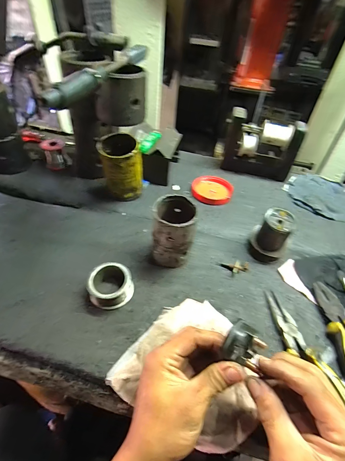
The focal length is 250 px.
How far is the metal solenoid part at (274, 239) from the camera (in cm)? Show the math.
Edge pixels: (283, 209), (259, 261)
True size ≈ 10.2 cm
Apparent size = sqrt((283 - 259)^2 + (261 - 209)^2) = 57 px
Distance = focal length * true size / apparent size = 250 * 10.2 / 57 = 44.7 cm
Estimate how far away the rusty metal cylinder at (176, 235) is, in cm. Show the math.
Edge pixels: (175, 194), (171, 268)
True size ≈ 12.0 cm
Apparent size = sqrt((175 - 171)^2 + (268 - 194)^2) = 74 px
Distance = focal length * true size / apparent size = 250 * 12.0 / 74 = 40.5 cm
